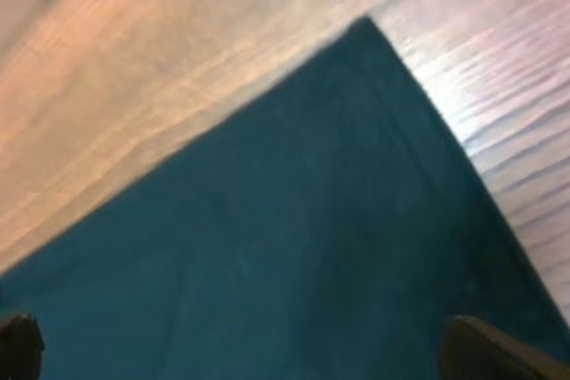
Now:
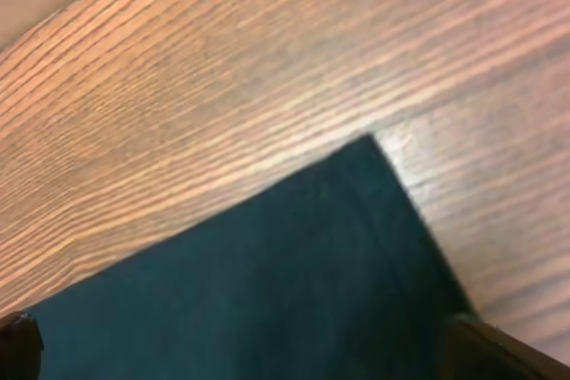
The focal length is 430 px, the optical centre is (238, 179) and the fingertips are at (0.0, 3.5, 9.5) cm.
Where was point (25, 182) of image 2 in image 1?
[91, 105]
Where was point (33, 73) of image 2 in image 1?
[88, 14]
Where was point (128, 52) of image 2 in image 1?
out of view
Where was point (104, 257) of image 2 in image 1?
[165, 151]
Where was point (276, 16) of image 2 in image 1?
out of view
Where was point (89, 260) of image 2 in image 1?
[152, 156]
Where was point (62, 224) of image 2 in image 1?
[128, 133]
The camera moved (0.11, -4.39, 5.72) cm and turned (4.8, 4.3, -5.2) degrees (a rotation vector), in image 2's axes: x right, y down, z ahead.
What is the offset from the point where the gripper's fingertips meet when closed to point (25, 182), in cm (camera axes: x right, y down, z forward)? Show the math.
Same point in image 1: (91, 105)
Lens distortion: small
Without the rotation = (91, 105) rotated by (-4.8, -4.3, 5.2) degrees = (62, 125)
Shift in y = 125 - 182 = -57 px
Pixels from centre = 125 - 179 = -54 px
Depth = (focal length * move down - pixels from centre * move ahead) / shift = (430 * (-4.39) - (-54) * 5.72) / (-57) = (-1887.7 - (-308.88)) / (-57) = -1578.82 / (-57) = 27.7 cm
Right of the camera = (x - centre x) * depth / focal length = (25 - 238) * 27.7 / 430 = -13.7 cm
Down from the camera = (y - centre y) * depth / focal length = (182 - 179) * 27.7 / 430 = 0.2 cm
Offset = (right, down, depth) - fingertips = (-13.7, 0.2, 27.7) - (0.0, 3.5, 9.5) = (-13.7, -3.3, 18.2) cm
Between the fingers? no
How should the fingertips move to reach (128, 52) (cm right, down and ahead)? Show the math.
Same point in image 1: out of view, so can't triangulate
Depth: about 26.2 cm
Right of the camera = (x - centre x) * depth / focal length = (128 - 238) * 26.2 / 430 = -6.7 cm
Down from the camera = (y - centre y) * depth / focal length = (52 - 179) * 26.2 / 430 = -7.7 cm
Offset = (right, down, depth) - fingertips = (-6.7, -7.7, 26.2) - (0.0, 3.5, 9.5) = (-6.7, -11.2, 16.7) cm
Between the fingers? no
